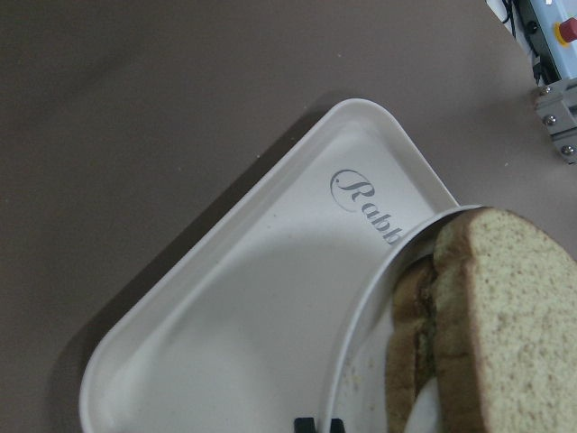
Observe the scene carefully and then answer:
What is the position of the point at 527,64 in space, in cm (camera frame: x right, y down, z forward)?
(20.7, -13.4, 36.1)

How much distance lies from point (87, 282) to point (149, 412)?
59mm

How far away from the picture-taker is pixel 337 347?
0.594 ft

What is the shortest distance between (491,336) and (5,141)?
20.0cm

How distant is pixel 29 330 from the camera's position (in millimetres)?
156

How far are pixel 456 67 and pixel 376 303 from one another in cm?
21.1

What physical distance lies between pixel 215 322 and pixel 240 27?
15.3 cm

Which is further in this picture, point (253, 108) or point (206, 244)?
point (253, 108)

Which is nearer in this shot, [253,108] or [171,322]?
[171,322]

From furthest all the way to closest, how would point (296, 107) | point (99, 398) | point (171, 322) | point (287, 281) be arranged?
point (296, 107) → point (287, 281) → point (171, 322) → point (99, 398)

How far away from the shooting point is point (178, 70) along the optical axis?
0.663ft

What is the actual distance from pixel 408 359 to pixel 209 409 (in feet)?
0.291

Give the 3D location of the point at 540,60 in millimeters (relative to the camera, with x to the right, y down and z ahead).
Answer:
(346, -217, 574)

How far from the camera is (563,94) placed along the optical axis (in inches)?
13.11

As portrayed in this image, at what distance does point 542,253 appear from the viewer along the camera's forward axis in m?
0.195

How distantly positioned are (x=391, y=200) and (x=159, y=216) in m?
0.139

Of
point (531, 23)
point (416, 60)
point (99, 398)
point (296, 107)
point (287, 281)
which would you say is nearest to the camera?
point (99, 398)

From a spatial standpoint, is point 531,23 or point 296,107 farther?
point 531,23

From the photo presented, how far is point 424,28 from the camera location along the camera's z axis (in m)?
0.300

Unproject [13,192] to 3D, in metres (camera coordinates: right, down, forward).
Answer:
(-0.106, -0.010, 0.161)

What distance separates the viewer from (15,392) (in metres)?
0.151

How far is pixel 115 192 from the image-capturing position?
0.589 feet

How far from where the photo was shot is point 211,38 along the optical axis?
214 millimetres
